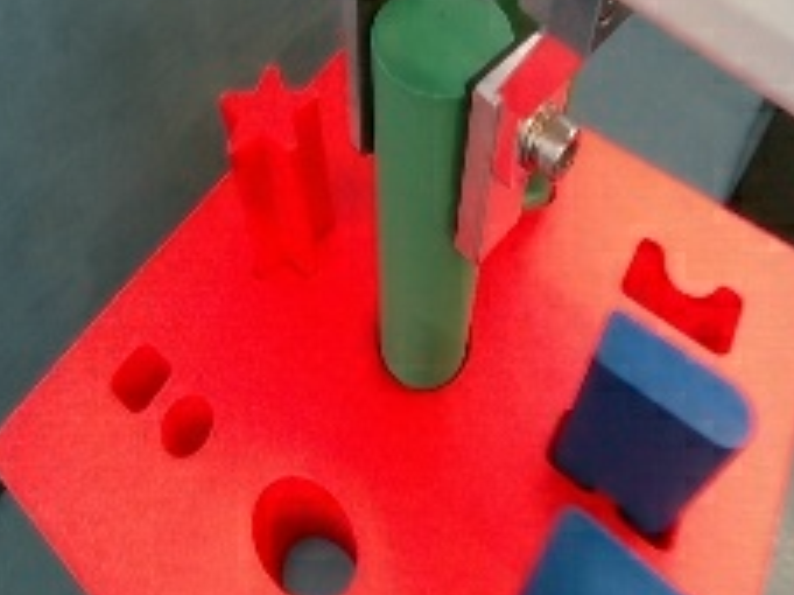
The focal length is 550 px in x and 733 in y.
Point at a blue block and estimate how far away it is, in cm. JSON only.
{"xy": [659, 411], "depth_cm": 13.9}
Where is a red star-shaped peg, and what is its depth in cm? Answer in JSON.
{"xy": [281, 159], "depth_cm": 18.5}
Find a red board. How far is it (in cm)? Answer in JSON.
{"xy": [204, 323], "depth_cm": 21.2}
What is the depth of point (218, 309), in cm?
21.5
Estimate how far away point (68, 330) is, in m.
0.246
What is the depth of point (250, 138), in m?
0.183
